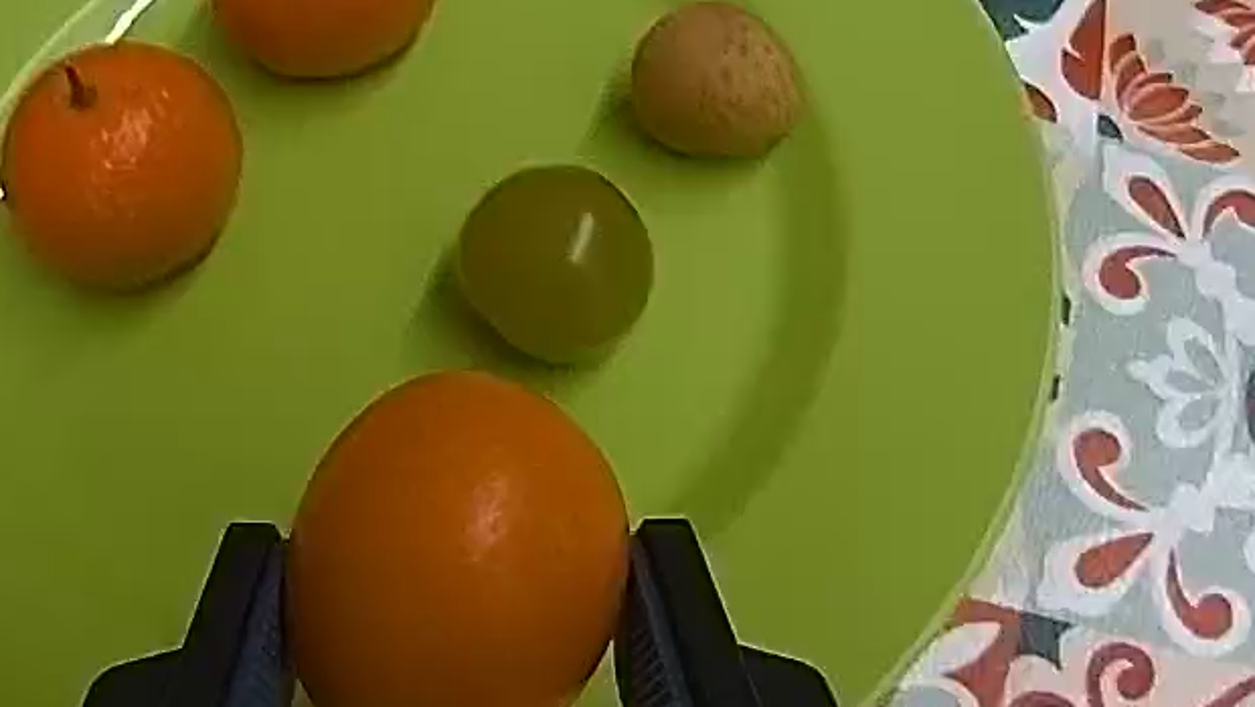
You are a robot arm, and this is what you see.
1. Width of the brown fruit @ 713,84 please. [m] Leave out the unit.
0.03
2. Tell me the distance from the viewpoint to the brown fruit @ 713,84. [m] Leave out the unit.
0.19
